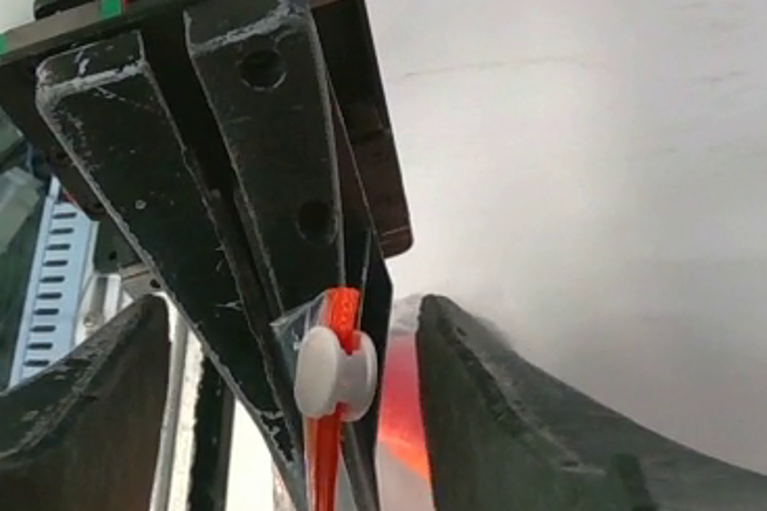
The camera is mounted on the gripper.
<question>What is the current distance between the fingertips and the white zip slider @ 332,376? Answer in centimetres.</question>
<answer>1.4</answer>
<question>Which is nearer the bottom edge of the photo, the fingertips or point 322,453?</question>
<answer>point 322,453</answer>
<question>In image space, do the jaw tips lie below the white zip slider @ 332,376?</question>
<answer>no</answer>
